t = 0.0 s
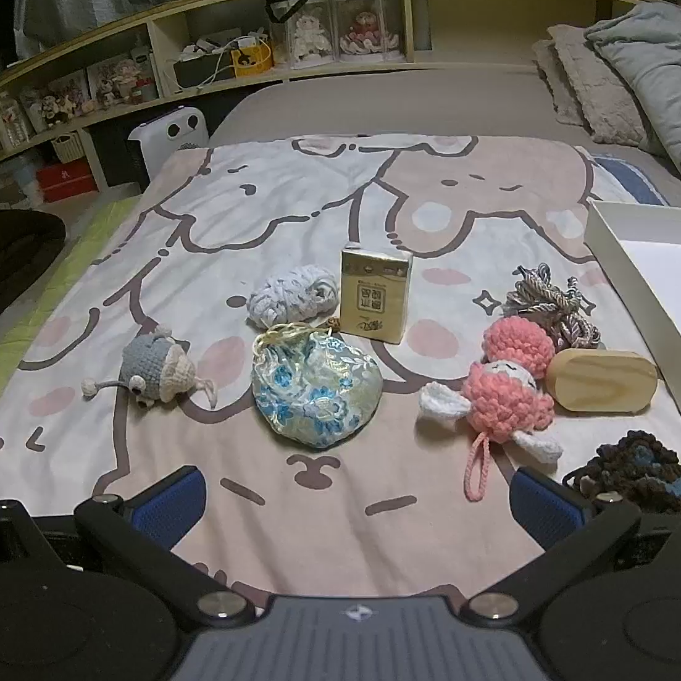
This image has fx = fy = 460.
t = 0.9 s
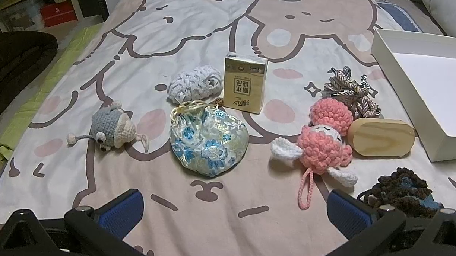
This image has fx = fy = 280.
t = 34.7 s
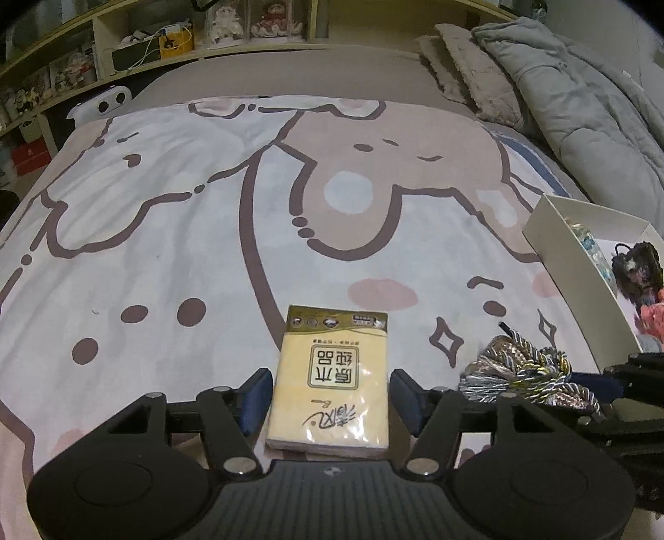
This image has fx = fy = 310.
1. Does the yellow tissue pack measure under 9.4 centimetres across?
Yes
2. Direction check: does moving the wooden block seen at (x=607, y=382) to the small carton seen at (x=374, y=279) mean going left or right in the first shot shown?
left
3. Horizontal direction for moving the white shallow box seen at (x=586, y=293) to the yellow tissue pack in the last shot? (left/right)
left
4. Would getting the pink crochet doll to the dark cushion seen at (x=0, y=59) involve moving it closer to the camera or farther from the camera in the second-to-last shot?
farther
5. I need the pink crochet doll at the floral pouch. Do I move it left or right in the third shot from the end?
left
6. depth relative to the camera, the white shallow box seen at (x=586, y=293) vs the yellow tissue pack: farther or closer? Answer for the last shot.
farther
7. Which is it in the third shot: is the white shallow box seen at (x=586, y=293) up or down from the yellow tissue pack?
up
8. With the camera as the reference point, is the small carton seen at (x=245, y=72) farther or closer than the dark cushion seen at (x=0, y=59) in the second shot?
closer
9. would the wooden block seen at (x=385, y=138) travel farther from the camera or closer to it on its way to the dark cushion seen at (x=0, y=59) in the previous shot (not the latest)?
farther
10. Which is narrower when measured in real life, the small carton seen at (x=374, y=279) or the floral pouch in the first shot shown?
small carton
